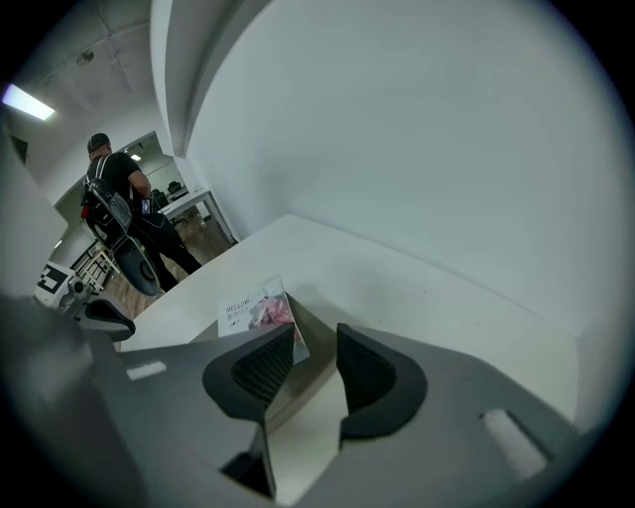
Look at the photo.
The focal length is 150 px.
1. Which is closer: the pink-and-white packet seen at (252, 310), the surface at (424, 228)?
The pink-and-white packet seen at (252, 310)
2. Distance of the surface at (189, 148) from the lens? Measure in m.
About 1.244 m
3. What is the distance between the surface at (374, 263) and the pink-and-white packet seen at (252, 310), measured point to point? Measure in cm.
About 21.3 cm
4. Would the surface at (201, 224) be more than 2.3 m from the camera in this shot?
Yes
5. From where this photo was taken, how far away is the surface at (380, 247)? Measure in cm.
About 28.7 cm
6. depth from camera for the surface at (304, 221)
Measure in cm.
About 41.5 cm
